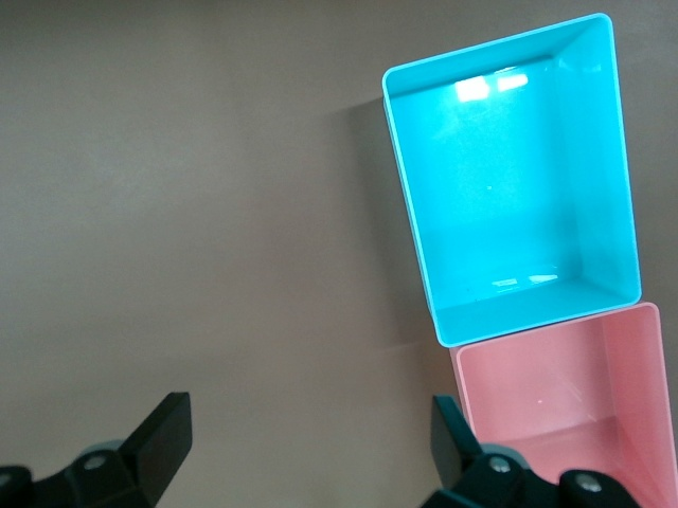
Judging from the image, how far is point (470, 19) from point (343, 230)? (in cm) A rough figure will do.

About 31 cm apart.

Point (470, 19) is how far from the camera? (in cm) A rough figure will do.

Point (470, 19) sits about 51 cm away.

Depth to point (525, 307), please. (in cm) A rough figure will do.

About 52 cm from the camera.

